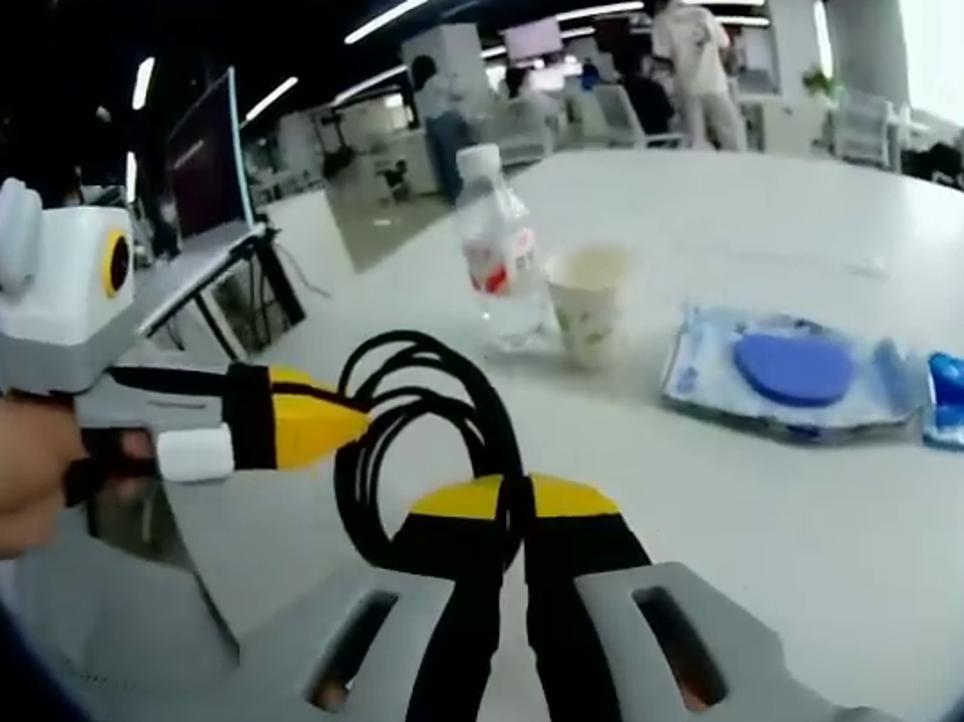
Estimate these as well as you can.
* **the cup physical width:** 4.9 centimeters
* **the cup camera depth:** 27.5 centimeters
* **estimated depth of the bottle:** 28.3 centimeters
